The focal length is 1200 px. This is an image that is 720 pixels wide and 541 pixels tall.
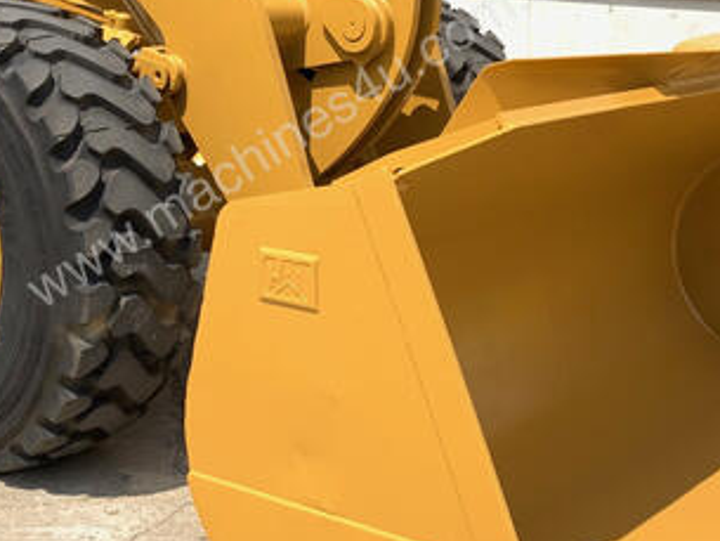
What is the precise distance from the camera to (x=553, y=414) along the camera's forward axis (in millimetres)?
3496

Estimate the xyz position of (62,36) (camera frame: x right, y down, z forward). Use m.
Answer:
(-0.84, -0.66, 3.32)

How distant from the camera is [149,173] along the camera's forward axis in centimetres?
321

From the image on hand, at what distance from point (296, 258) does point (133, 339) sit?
2.76 feet

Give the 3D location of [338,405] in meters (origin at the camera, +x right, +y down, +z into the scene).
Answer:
(-0.05, 0.28, 2.58)

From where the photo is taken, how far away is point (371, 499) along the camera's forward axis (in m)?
2.55

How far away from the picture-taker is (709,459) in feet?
11.5

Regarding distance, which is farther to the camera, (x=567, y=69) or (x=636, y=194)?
(x=636, y=194)

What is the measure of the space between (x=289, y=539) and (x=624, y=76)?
1.34 metres

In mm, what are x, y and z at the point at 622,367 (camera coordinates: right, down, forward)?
(797, 287, 3778)

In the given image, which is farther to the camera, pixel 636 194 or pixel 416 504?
pixel 636 194

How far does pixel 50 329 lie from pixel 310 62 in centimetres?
111

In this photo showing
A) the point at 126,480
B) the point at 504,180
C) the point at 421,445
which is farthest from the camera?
the point at 126,480

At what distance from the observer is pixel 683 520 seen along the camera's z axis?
3.15 m

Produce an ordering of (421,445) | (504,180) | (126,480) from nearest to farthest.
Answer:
(421,445) < (504,180) < (126,480)

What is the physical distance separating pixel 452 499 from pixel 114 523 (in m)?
1.25

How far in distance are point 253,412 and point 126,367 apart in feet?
2.25

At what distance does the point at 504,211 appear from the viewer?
322 centimetres

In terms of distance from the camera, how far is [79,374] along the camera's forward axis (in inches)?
126

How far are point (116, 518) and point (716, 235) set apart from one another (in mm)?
2199

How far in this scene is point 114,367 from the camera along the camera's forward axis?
3.26 metres

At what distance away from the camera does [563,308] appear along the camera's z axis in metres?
3.64
